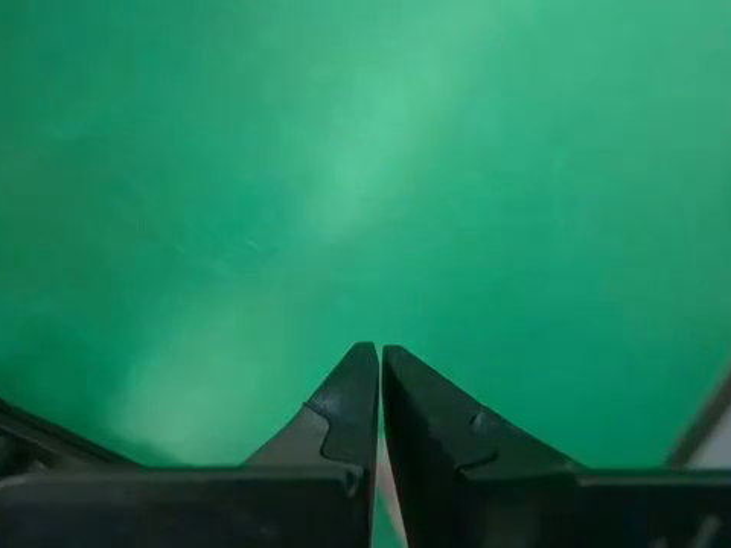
What depth does the camera see pixel x=276, y=236 at?
A) 1090 mm B) 521 mm C) 119 mm D) 249 mm
Answer: D
What depth does the camera see pixel x=512, y=151 at?
A) 135 mm B) 271 mm
Answer: B
What depth does the camera see pixel x=533, y=25 at?
A) 262 mm B) 437 mm
Answer: A
What depth does the camera see pixel x=596, y=329 at?
A) 303 mm B) 577 mm C) 2093 mm D) 1099 mm
Answer: A
What depth does the camera see pixel x=683, y=22 at?
A) 118 mm B) 182 mm C) 281 mm D) 434 mm
Answer: C
What depth does the camera see pixel x=146, y=134 at?
A) 227 mm B) 33 mm C) 63 mm D) 120 mm
Answer: A
Let me know the depth of pixel x=451, y=44.
A) 121 mm B) 533 mm C) 254 mm D) 57 mm
Answer: C
Q: distance between pixel x=146, y=134 and pixel x=512, y=151?
A) 1951 mm B) 187 mm C) 409 mm D) 893 mm
Answer: B
